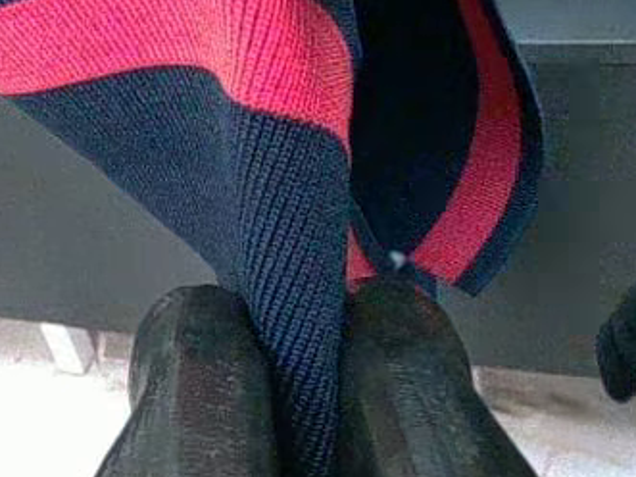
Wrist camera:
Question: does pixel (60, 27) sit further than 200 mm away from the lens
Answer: no

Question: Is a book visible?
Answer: no

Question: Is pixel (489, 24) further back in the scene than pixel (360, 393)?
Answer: yes

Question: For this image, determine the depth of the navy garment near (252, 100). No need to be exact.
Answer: 74 mm

